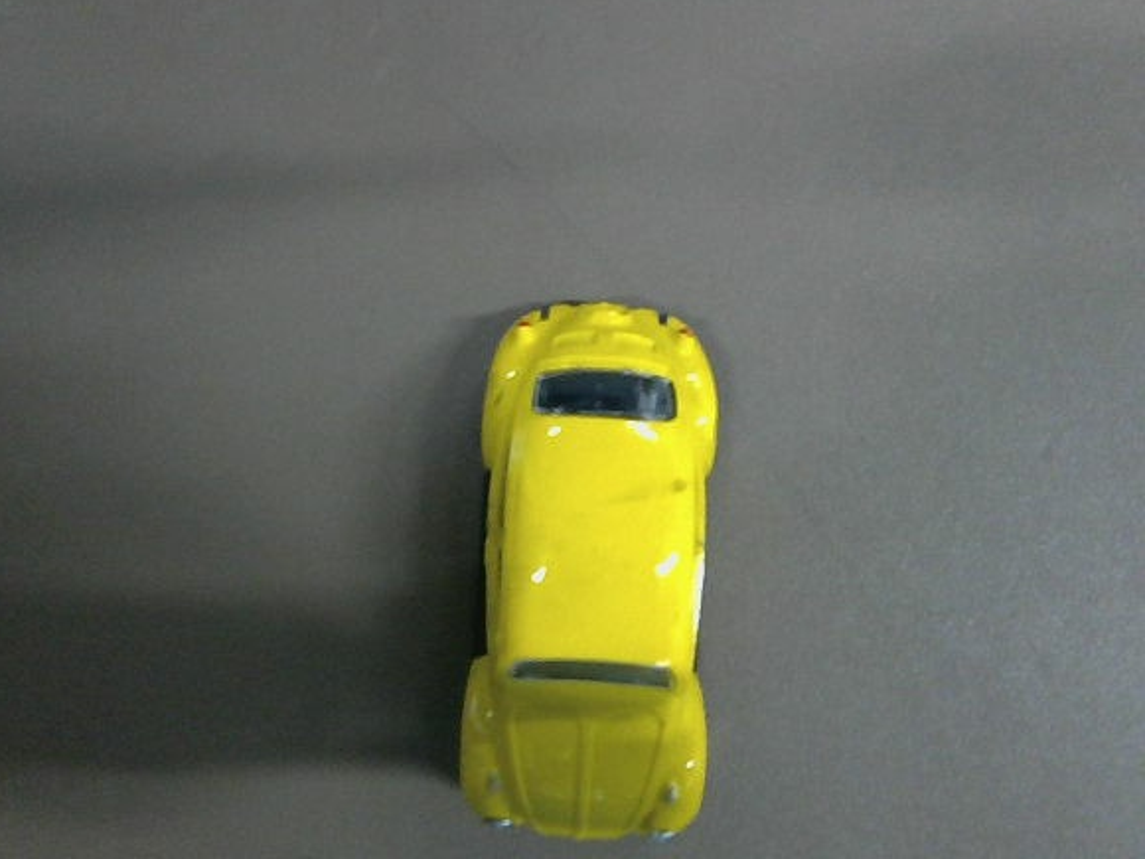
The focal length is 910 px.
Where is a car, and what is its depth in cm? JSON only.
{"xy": [585, 711], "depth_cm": 15.3}
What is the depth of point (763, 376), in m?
0.196
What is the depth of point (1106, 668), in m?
0.188
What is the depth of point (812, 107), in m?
0.200
